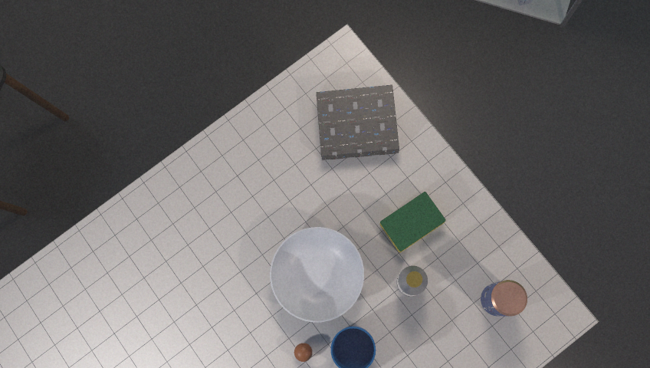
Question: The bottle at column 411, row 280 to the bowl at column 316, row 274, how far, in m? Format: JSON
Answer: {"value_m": 0.22}

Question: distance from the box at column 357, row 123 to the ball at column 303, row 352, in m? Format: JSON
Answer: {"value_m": 0.48}

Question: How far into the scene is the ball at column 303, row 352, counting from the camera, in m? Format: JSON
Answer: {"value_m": 1.27}

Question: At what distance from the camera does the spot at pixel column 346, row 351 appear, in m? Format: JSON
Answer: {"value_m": 1.30}

